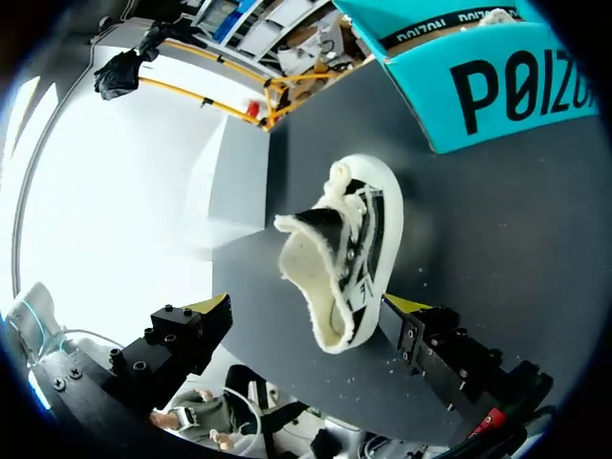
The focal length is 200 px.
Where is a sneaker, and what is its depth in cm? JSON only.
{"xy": [340, 248], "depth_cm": 17.9}
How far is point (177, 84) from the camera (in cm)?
141.3
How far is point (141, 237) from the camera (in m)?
1.13
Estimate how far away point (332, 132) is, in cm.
35.3
